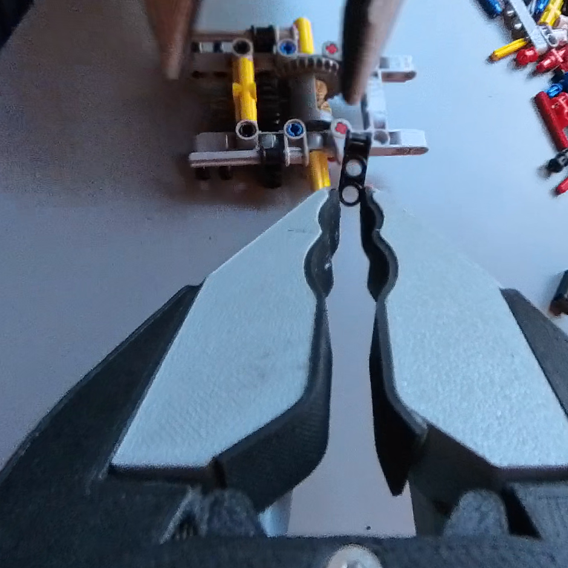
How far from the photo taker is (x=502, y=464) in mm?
63

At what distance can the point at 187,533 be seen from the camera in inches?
2.56

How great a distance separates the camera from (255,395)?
7.7cm

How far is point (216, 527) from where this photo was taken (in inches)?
2.43

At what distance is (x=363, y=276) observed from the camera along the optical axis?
0.186 meters

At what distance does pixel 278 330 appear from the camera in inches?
3.45

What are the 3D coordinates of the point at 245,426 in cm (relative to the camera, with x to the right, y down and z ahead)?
(-0.5, 2.0, 7.2)

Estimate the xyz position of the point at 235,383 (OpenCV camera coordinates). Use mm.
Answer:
(-7, 15, 79)

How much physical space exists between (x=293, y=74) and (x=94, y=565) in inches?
6.16

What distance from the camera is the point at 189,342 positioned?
8.7 centimetres

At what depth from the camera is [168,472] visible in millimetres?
69

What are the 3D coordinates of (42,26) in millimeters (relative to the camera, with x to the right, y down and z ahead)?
(-84, -92, 180)

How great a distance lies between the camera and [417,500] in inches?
6.64
